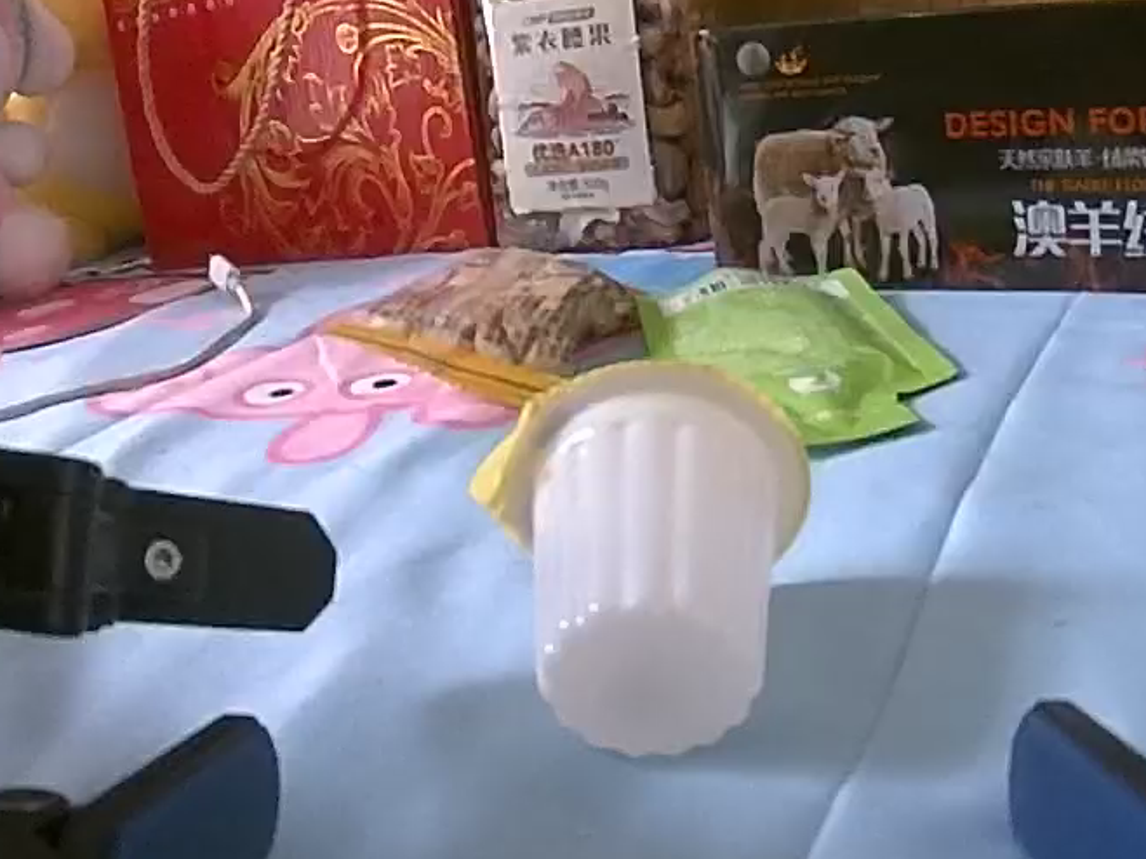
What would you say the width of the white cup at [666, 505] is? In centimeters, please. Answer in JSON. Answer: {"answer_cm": 3.2}
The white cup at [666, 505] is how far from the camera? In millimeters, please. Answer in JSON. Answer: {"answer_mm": 170}
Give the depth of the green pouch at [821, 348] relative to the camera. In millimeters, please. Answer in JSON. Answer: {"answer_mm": 301}
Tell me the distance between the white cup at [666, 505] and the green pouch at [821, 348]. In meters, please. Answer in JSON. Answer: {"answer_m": 0.140}
